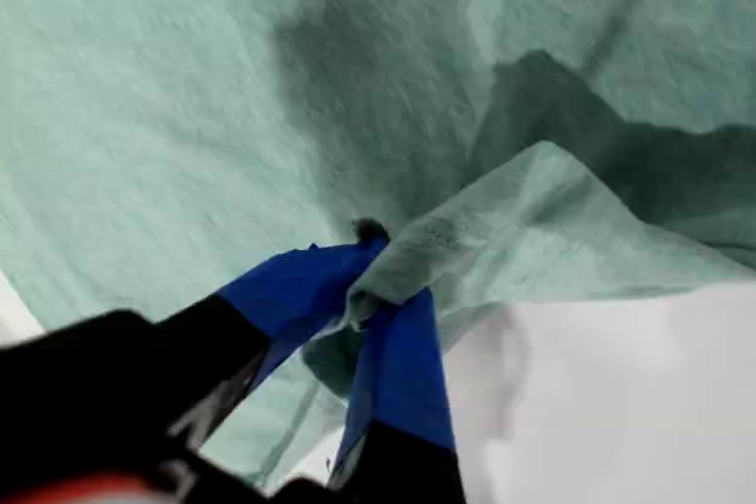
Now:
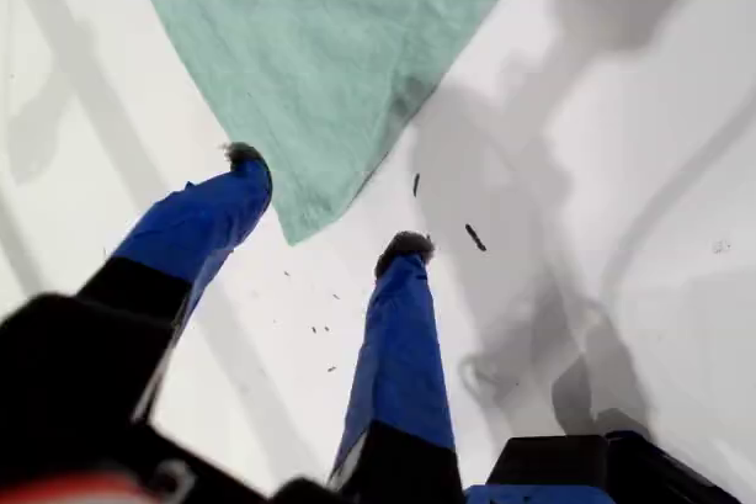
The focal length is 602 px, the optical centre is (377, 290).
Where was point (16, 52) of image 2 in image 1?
out of view
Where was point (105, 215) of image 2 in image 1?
out of view
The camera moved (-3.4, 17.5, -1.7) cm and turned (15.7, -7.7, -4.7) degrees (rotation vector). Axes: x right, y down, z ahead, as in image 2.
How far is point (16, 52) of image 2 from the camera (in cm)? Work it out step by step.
Same point in image 1: out of view, so can't triangulate
Depth by eye ≈ 38.7 cm
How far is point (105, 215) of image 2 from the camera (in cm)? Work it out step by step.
Same point in image 1: out of view, so can't triangulate
Depth by eye ≈ 38.8 cm
